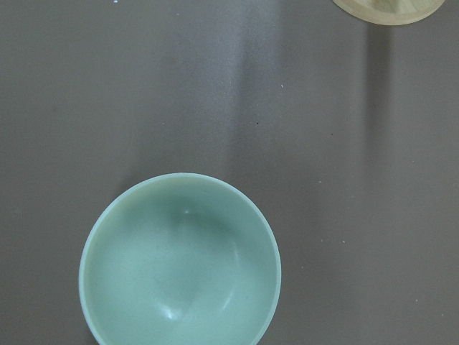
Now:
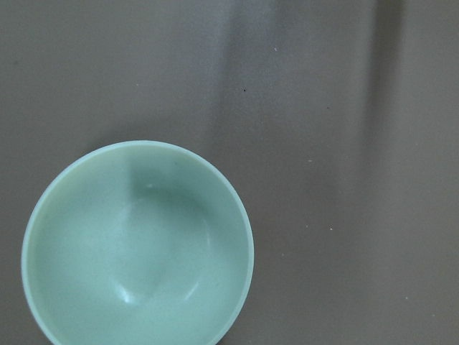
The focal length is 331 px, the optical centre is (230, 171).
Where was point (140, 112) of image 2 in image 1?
[167, 147]
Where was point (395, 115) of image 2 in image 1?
[392, 137]
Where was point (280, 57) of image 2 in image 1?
[287, 92]
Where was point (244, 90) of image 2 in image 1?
[258, 123]
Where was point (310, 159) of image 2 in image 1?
[320, 180]
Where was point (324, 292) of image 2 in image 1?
[342, 300]
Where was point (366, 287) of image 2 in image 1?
[379, 292]
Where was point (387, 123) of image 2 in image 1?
[385, 144]
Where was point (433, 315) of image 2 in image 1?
[442, 315]
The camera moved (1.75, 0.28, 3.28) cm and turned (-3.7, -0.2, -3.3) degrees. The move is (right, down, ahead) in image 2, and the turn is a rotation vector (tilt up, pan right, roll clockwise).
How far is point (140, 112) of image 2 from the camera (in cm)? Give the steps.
In image 1: (167, 147)
Lens distortion: small
Corrected for the turn = (167, 147) rotated by (3.7, 0.2, 3.3) degrees = (170, 122)
Shift in x = 170 - 140 = 30 px
Pixels from centre = 170 - 230 = -60 px
Depth = (focal length * move right - pixels from centre * move ahead) / shift = (331 * 1.75 - (-60) * 3.28) / 30 = (579.25 - (-196.8)) / 30 = 776.05 / 30 = 25.9 cm
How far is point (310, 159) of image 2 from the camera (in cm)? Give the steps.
In image 1: (320, 180)
Lens distortion: small
Corrected for the turn = (320, 180) rotated by (3.7, 0.2, 3.3) degrees = (321, 164)
Shift in x = 321 - 310 = 11 px
Pixels from centre = 321 - 230 = 91 px
Depth = (focal length * move right - pixels from centre * move ahead) / shift = (331 * 1.75 - 91 * 3.28) / 11 = (579.25 - 298.48) / 11 = 280.77 / 11 = 25.5 cm
